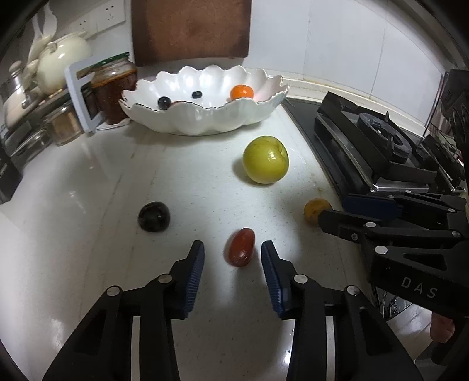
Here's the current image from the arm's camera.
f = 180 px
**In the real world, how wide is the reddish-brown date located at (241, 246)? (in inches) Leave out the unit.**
0.7

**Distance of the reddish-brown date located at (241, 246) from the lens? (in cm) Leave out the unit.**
13.1

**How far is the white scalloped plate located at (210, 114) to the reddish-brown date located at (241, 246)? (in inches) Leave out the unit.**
5.6

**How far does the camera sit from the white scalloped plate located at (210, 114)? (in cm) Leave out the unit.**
18.4

